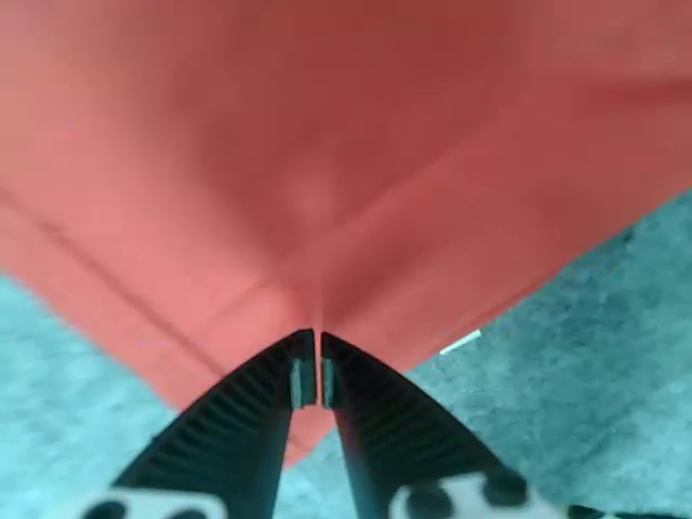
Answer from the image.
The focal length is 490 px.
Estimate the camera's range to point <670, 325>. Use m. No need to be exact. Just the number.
0.15
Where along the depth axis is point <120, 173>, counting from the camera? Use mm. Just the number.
128
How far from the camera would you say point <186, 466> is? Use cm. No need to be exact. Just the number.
8
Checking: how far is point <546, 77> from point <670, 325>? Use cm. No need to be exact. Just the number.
9
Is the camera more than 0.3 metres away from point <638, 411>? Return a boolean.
False
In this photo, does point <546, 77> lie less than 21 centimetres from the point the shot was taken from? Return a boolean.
True
